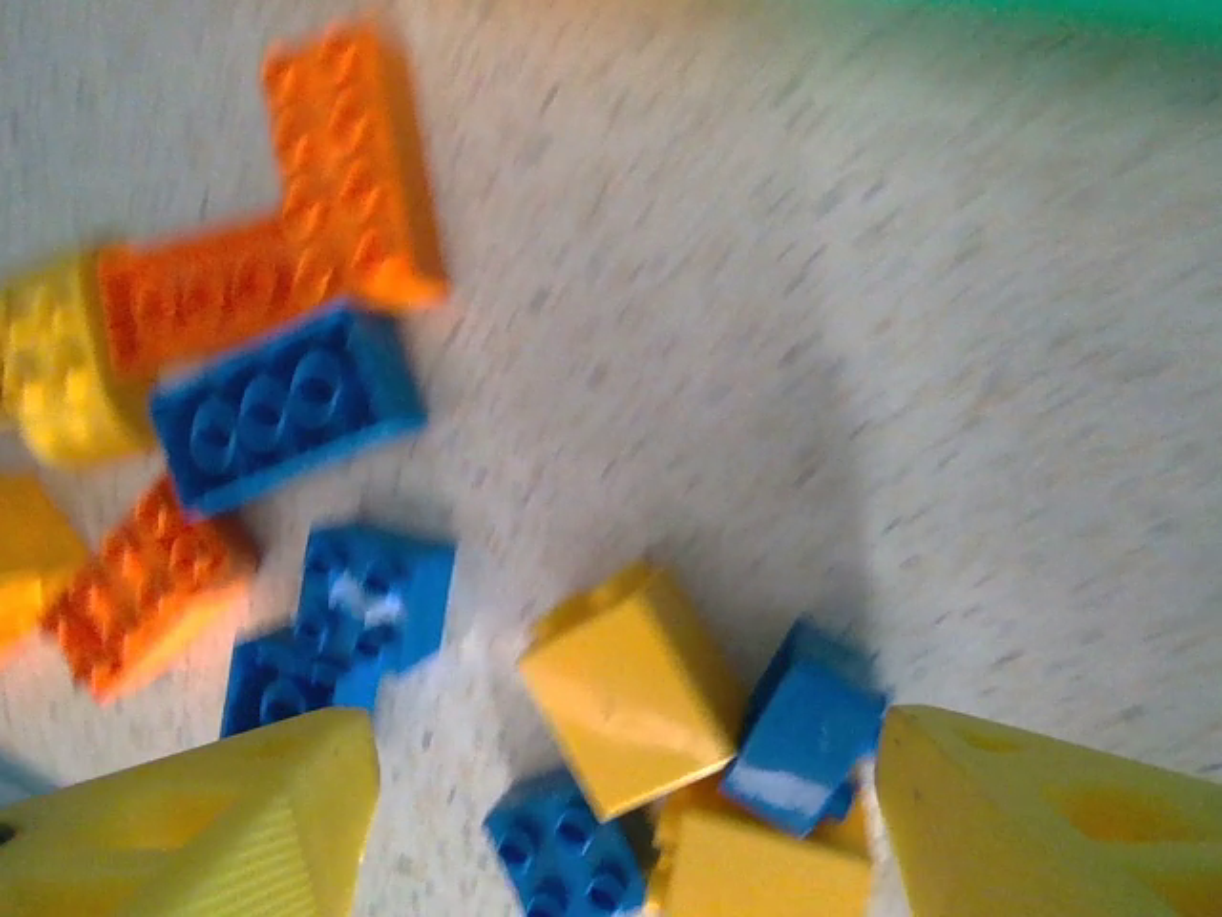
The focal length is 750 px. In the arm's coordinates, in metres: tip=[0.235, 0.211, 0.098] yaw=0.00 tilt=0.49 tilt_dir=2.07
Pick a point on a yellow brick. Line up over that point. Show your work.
Yellow brick: pixel (631, 688)
Where the gripper would land: (714, 598)
Error right in the picture ≈ -0.013 m
Error up in the picture ≈ -0.013 m
Picture right, in the arm's axes = (cos(yaw), sin(yaw)) = (cos(0.00), sin(0.00)) = (1.000, 0.000)
Picture up, in the arm's axes = (-sin(yaw), cos(yaw)) = (0.000, 1.000)
Move = error right * picture right + error up * picture up = -0.013 * (1.000, 0.000) + (-0.013) * (0.000, 1.000) = (-0.013, -0.013) m
Goal = tip + move = (0.235, 0.211) + (-0.013, -0.013) = (0.222, 0.198) m
Distance to move = sqrt((-0.013)^2 + (-0.013)^2) = 0.018 m
Lined up already (within 0.02 m)? 0.018 < 0.02, so yes
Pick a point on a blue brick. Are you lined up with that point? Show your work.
Blue brick: pixel (812, 726)
Where the gripper would land: (714, 598)
Error right in the picture ≈ 0.023 m
Error up in the picture ≈ -0.018 m
Picture right, in the arm's axes = (cos(yaw), sin(yaw)) = (cos(0.00), sin(0.00)) = (1.000, 0.000)
Picture up, in the arm's axes = (-sin(yaw), cos(yaw)) = (0.000, 1.000)
Move = error right * picture right + error up * picture up = 0.023 * (1.000, 0.000) + (-0.018) * (0.000, 1.000) = (0.023, -0.018) m
Goal = tip + move = (0.235, 0.211) + (0.023, -0.018) = (0.258, 0.193) m
Distance to move = sqrt(0.023^2 + (-0.018)^2) = 0.029 m
Lined up (within 0.02 m)? 0.029 >= 0.02, so no
